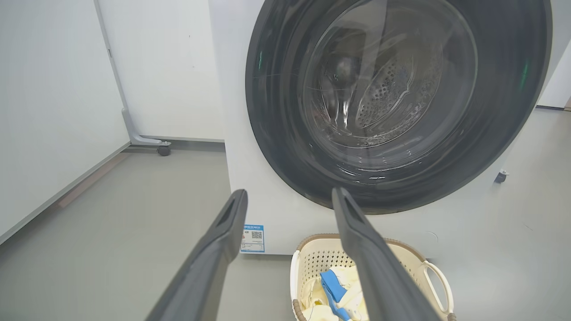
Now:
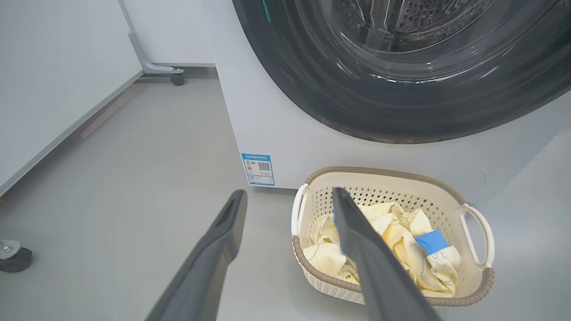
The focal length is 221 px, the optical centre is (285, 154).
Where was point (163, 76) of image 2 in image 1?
[149, 147]
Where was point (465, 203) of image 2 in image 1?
[425, 260]
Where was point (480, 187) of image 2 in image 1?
[435, 246]
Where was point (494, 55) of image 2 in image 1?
[423, 153]
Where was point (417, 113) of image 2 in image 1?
[378, 191]
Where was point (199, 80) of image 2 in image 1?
[183, 152]
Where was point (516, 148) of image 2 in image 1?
[453, 213]
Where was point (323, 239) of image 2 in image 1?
[314, 302]
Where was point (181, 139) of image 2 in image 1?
[168, 210]
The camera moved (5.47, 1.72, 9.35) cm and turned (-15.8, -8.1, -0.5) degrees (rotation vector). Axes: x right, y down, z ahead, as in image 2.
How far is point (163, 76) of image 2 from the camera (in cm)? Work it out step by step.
Same point in image 1: (149, 147)
Lens distortion: small
With the camera's turn undone = (149, 147) rotated by (15.8, 8.1, 0.5) degrees = (184, 86)
Shift in x = 184 - 163 = 21 px
Pixels from centre = 184 - 285 = -101 px
Depth = (focal length * move right - pixels from centre * move ahead) / shift = (221 * 5.47 - (-101) * 9.35) / 21 = (1208.87 - (-944.35)) / 21 = 2153.22 / 21 = 102.5 cm
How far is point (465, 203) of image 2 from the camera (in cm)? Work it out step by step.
Same point in image 1: (425, 260)
Lens distortion: small
With the camera's turn undone = (425, 260) rotated by (15.8, 8.1, 0.5) degrees = (457, 200)
Shift in x = 457 - 465 = -8 px, too small to triangulate
Depth ~ 35.0 cm
